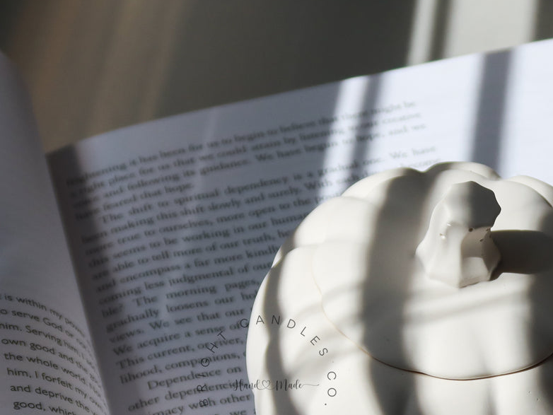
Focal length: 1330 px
10 centimeters — is the pumpkin jewellery box closer than that to the camera?
nope
Tell me the distance between the pumpkin jar lid located at (x=455, y=271) and the pumpkin stem located at (x=461, y=237).
about 1.0 centimeters
Could you estimate how far the pumpkin stem is from the camera?
about 29.5 centimeters
Checking: how far is the spot at (x=462, y=90) from my camera right now?
about 45.3 centimeters
I'd like the distance from the camera to the spot at (x=125, y=406).
about 37.6 centimeters
Which of these is closer to the viewer: the spot at (x=365, y=351) or the spot at (x=208, y=148)?
the spot at (x=365, y=351)
What's the distance to the pumpkin jar lid from the camera position?
about 30.1 centimeters
